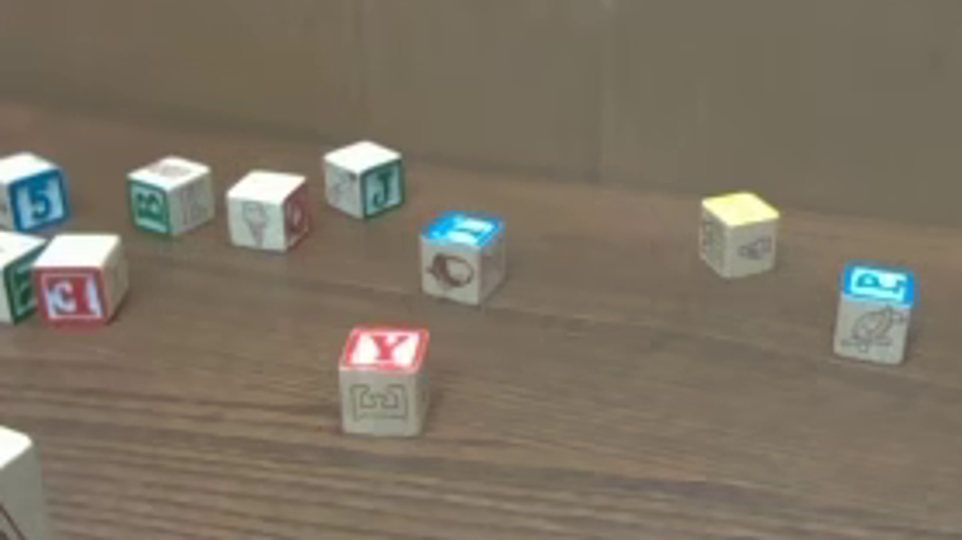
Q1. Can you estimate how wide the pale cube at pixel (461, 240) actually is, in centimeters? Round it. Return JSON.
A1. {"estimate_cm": 4}

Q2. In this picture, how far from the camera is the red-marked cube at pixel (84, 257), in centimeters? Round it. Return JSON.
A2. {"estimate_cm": 49}

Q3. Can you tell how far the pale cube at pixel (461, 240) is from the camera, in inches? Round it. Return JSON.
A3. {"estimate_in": 20}

